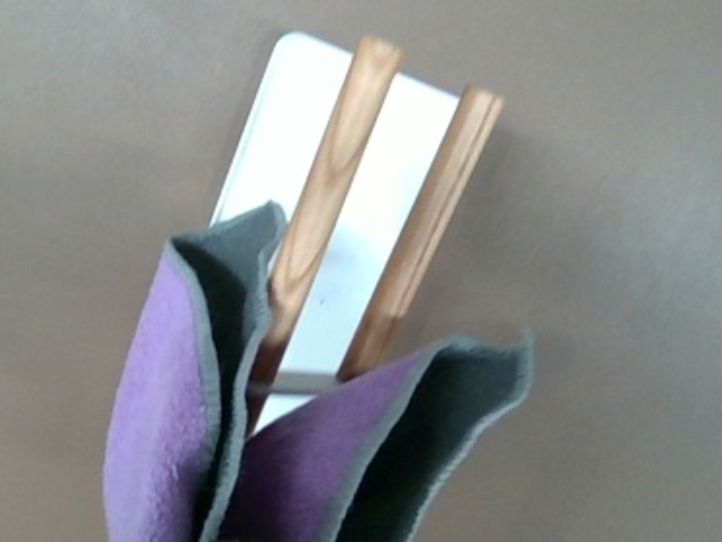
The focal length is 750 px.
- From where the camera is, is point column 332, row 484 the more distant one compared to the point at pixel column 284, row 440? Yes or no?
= No
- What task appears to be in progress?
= Possibly handling the white object with wooden bars.
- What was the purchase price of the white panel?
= The price cannot be determined from the photo.
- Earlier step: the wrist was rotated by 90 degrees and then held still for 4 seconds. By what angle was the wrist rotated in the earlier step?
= 90 degrees.
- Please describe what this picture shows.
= Purple fabric pieces with grey edges and dark inner sides appear in front of a white panel with two parallel wooden bars, against a plain brownish surface.
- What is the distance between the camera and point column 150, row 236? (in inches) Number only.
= 14.9
